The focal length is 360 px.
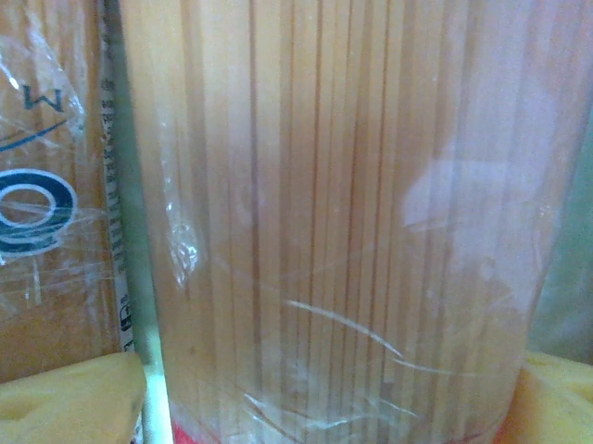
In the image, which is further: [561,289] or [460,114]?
[561,289]

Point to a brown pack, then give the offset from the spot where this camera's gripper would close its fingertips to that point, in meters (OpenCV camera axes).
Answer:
[46,231], offset (-0.053, -0.035, -0.021)

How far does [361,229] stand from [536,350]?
6.2cm

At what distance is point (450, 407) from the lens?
0.250 ft

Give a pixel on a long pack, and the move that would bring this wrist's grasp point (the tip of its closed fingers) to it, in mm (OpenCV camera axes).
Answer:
(334, 231), offset (5, -35, -26)

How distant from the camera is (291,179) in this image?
64 mm

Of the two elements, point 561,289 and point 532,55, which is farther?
point 561,289

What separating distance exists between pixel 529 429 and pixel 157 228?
8.3 centimetres

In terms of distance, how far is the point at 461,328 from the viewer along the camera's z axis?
0.238 ft

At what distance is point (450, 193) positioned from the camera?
66 mm

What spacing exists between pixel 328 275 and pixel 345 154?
23mm

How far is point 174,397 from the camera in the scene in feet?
0.268

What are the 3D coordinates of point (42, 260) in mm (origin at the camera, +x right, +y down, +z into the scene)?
(-52, 8, 73)

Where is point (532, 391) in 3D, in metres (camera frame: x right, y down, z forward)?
(0.045, 0.033, 0.069)

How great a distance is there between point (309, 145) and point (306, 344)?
39 millimetres

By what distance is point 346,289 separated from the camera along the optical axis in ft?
0.230

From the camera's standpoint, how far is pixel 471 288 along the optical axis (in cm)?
7.1

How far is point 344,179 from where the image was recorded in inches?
2.54
